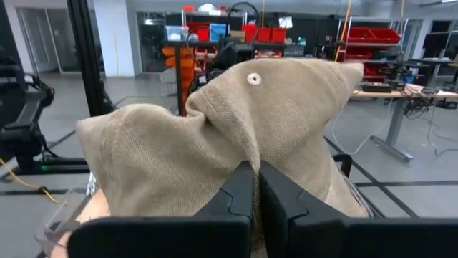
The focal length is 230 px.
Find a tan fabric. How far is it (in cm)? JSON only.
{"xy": [162, 157], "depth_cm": 10.8}
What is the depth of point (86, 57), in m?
0.60
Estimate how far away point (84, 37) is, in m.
0.58
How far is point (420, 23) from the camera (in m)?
4.58
